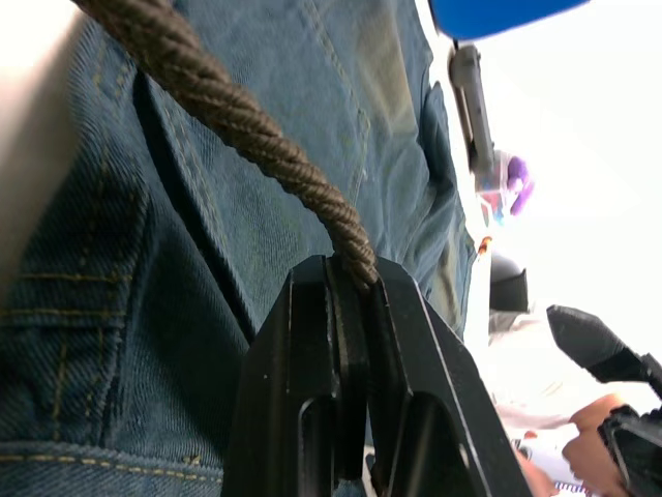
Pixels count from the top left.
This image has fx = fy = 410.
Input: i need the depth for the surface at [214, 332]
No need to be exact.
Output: 4 in.
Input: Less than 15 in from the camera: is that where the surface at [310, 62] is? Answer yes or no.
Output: Yes.
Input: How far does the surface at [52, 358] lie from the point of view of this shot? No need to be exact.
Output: 3 in.
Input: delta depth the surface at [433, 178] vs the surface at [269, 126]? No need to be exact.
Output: 12 in.
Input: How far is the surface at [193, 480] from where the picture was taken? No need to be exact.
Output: 4 in.
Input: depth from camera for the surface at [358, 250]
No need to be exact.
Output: 3 in.
